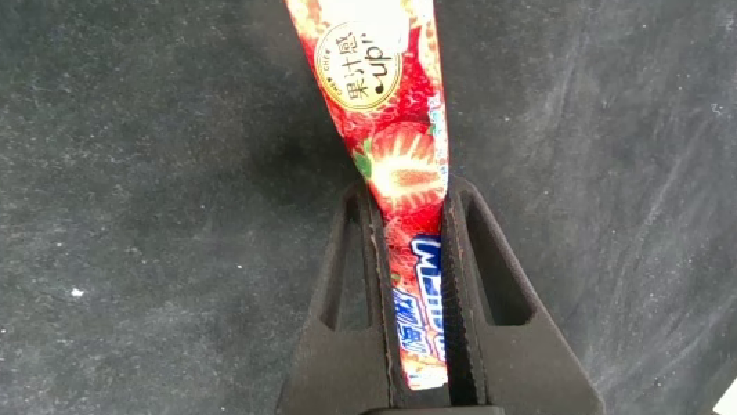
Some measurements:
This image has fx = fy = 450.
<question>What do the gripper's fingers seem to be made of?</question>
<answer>They seem to be made of dark plastic or rubber.</answer>
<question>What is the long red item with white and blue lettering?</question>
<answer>A pack of Hi-Chew candy</answer>
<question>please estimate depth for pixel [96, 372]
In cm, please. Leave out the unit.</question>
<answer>11.4</answer>
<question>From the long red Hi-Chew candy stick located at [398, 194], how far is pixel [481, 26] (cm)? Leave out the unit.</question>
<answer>9.1</answer>
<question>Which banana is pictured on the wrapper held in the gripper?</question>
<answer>The fruit pictured on the wrapper is a strawberry, not a banana.</answer>
